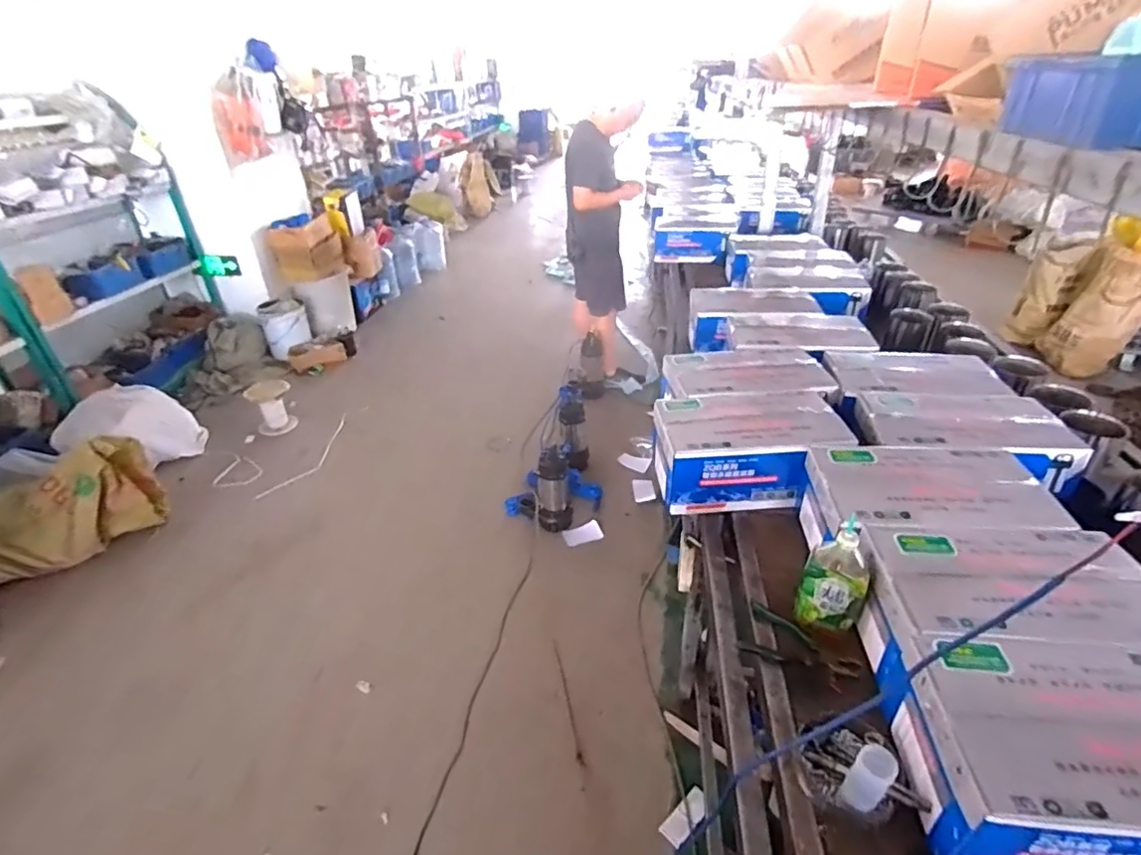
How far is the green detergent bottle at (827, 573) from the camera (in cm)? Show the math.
Opposite edges: (854, 517), (820, 628)
Actual span ≈ 20.3 cm
Span in the image = √((854 - 820)² + (628 - 517)²) = 116 px
Focal length ≈ 570 px
Depth = focal length · actual span / span in the image = 570 · 20.3 / 116 = 99.8 cm
